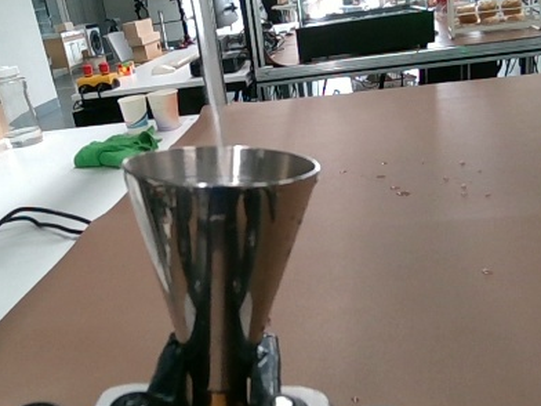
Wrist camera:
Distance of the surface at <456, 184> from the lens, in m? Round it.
It's roughly 0.71 m from the lens.

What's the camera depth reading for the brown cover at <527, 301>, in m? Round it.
Estimated at 0.45 m.

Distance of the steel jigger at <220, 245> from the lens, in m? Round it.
0.12 m, roughly.

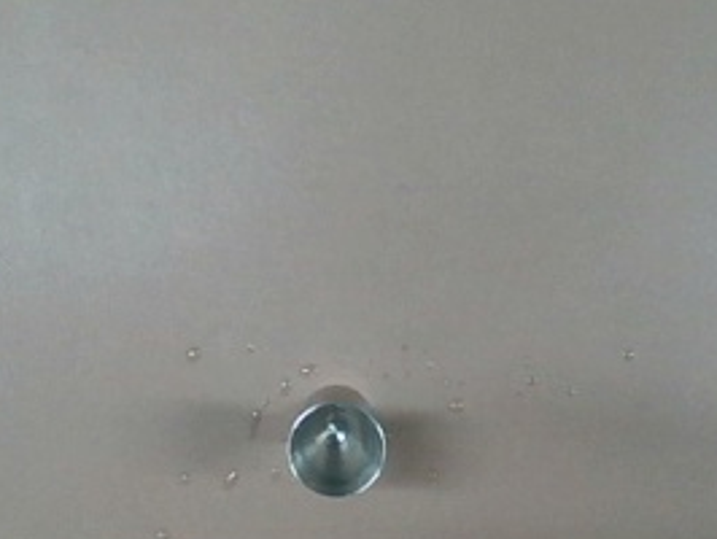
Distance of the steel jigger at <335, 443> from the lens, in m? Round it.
It's roughly 0.62 m from the lens.

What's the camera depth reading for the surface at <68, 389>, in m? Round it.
Estimated at 0.62 m.

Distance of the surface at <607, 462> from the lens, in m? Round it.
0.62 m, roughly.

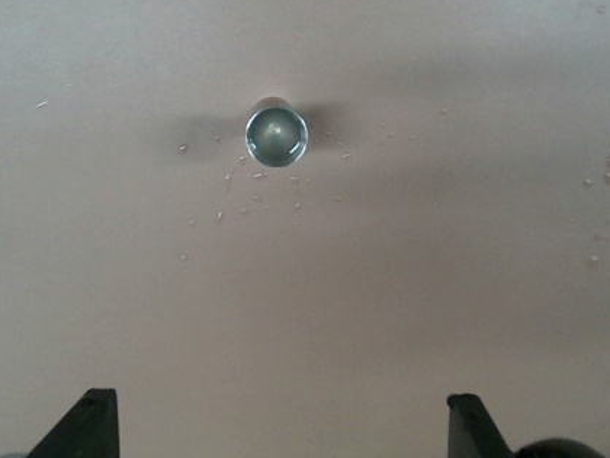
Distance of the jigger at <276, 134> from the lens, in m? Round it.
It's roughly 0.44 m from the lens.

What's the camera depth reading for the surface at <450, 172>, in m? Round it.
Estimated at 0.57 m.

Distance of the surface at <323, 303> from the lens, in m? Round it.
0.61 m, roughly.

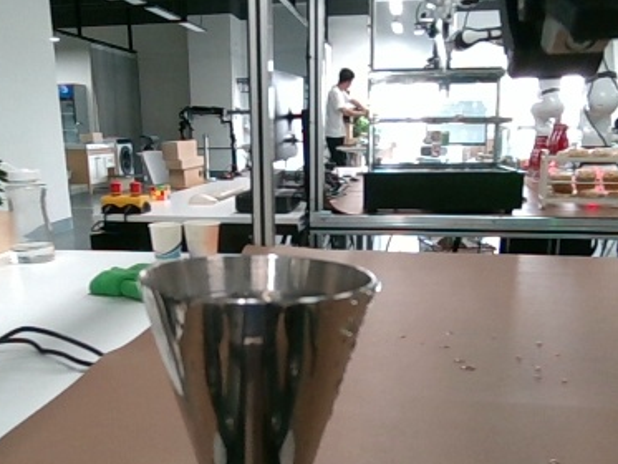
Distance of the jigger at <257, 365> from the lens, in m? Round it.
It's roughly 0.11 m from the lens.

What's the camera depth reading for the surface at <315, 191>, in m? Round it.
Estimated at 2.14 m.

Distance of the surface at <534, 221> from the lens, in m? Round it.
1.91 m, roughly.

